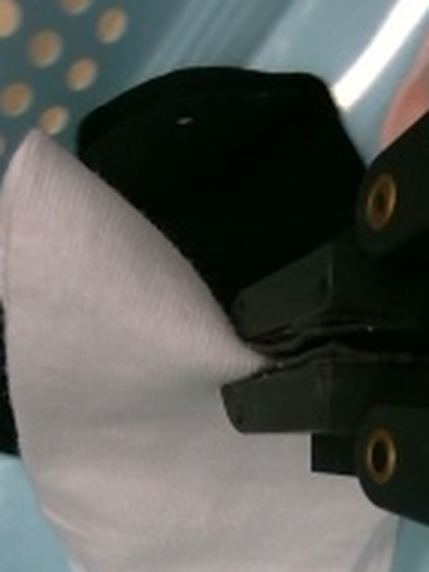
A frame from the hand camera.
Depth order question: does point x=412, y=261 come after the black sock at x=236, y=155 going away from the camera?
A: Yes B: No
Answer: B
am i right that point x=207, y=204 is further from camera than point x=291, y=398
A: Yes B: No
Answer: A
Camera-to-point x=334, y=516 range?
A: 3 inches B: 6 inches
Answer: B
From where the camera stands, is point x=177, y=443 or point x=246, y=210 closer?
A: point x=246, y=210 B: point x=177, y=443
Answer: B
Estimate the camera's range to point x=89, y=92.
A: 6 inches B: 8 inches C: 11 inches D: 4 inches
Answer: B
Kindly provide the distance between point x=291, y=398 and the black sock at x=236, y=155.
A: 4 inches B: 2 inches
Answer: A
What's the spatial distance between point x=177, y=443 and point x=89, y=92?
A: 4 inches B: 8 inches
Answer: A
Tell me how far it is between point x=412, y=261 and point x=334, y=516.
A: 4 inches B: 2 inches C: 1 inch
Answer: A
